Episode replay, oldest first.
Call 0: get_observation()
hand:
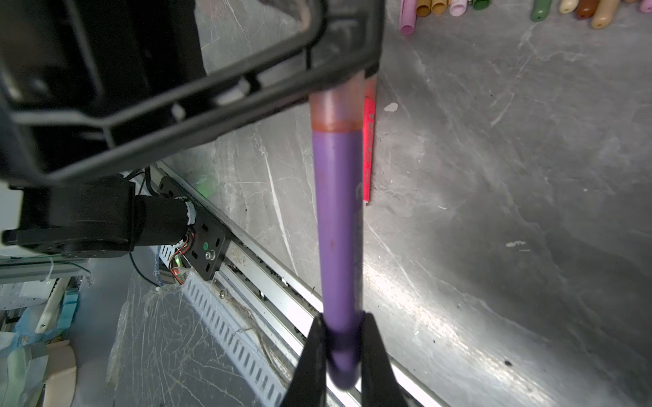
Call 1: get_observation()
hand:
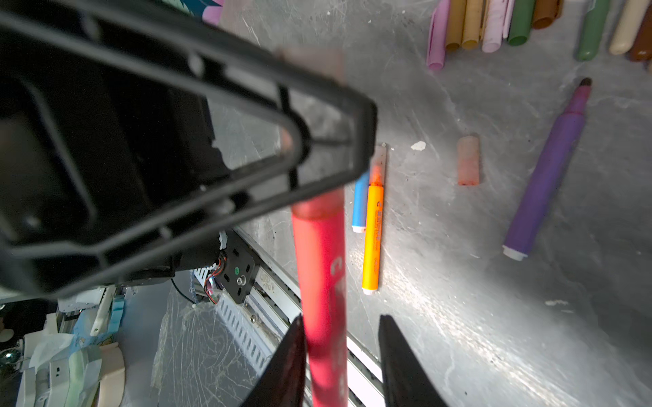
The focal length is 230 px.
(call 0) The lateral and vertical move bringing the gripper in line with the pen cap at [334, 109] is 0.0 centimetres left and 8.0 centimetres up.
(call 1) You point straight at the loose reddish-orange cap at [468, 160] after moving 10.4 centimetres right and 2.9 centimetres up.
